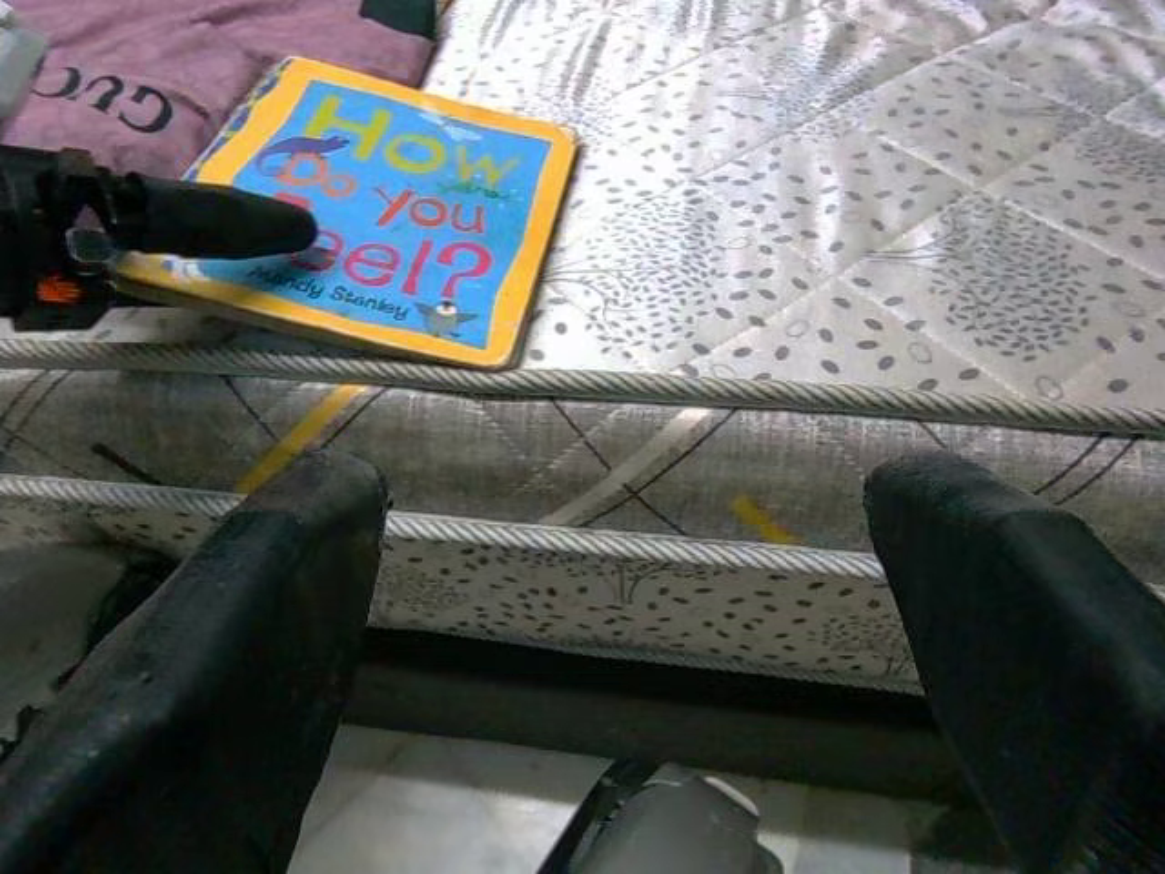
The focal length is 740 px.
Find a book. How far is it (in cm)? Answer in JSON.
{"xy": [430, 192], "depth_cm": 37.7}
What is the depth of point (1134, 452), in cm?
27.6
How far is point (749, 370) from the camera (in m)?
0.308
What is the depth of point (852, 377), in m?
0.301
